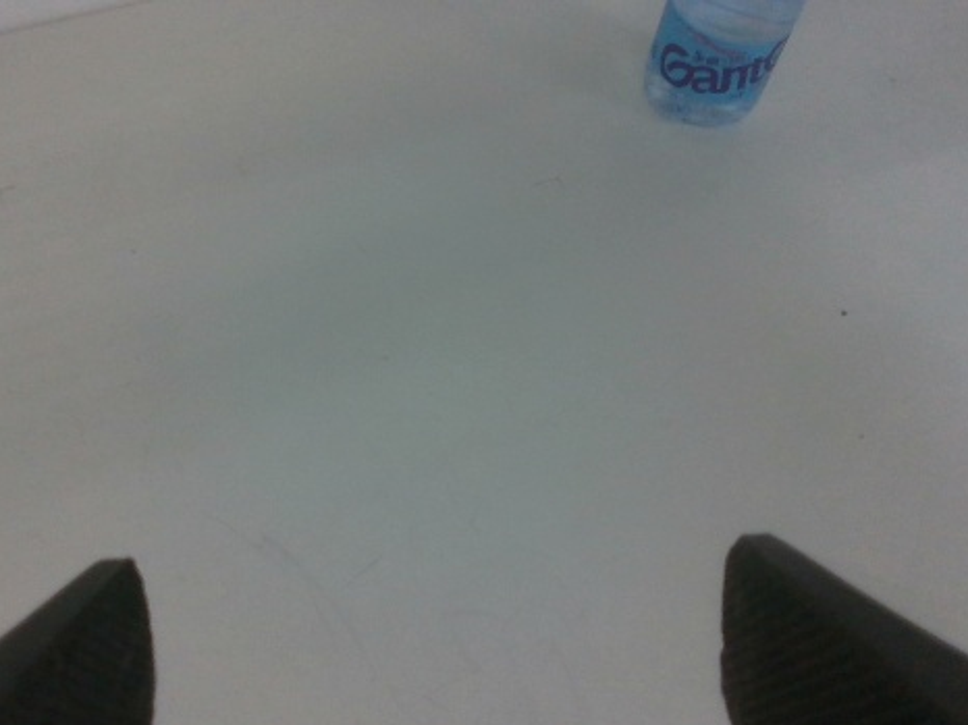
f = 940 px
gripper-frame offset to the bottle? (in inches) Answer in JSON. Use signs: + is right and up and forward.
=> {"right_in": 5.7, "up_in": 2.4, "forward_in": 15.1}
